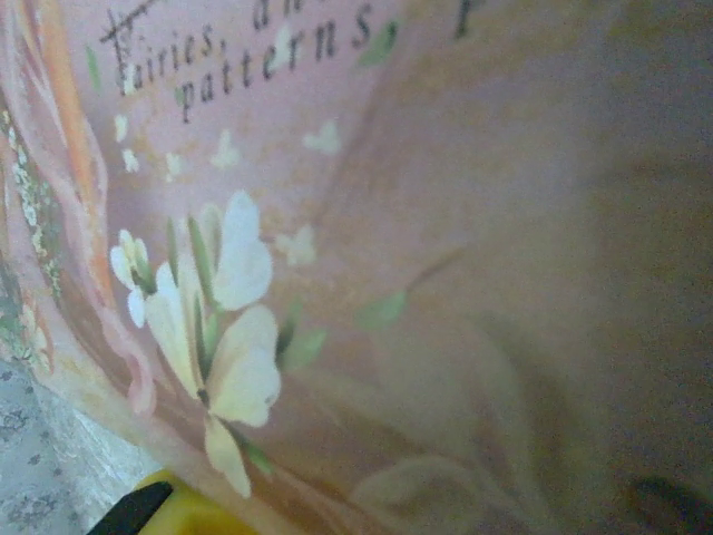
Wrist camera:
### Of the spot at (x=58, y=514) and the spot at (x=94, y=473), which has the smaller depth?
the spot at (x=94, y=473)

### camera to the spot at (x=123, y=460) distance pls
360mm

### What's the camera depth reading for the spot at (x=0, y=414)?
550mm

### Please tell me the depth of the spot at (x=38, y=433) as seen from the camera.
570mm

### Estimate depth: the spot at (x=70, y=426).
446mm

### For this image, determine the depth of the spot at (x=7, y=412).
555mm

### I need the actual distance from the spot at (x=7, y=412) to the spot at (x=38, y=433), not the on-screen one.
45mm

